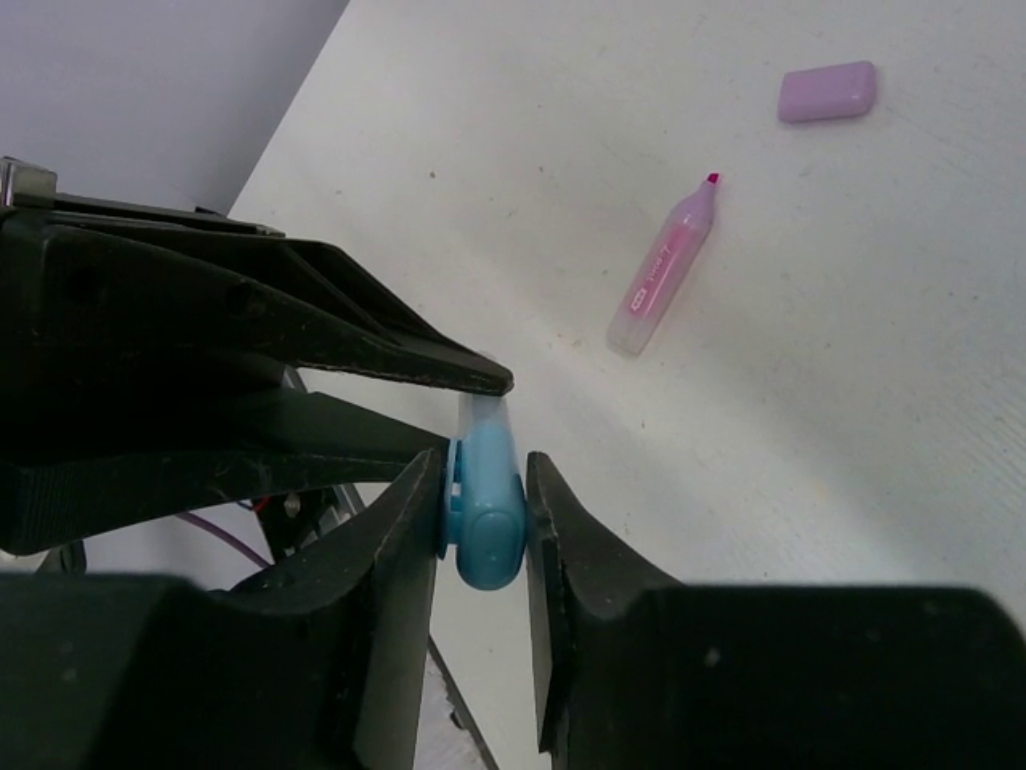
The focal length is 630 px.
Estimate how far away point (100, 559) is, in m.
0.755
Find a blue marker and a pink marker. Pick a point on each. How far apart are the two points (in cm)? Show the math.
Blue marker: pixel (486, 509), depth ≈ 12.4 cm
Pink marker: pixel (667, 263), depth ≈ 33.4 cm
Gap in the image plane ≈ 12.7 cm
Depth gap = 33.4 − 12.4 = 21.0 cm
Straight-line distance = √(gap in the image plane² + depth gap²) = √(12.7² + 21.0²) = 24.5 cm
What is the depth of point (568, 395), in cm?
37.5
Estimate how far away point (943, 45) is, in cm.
28.0
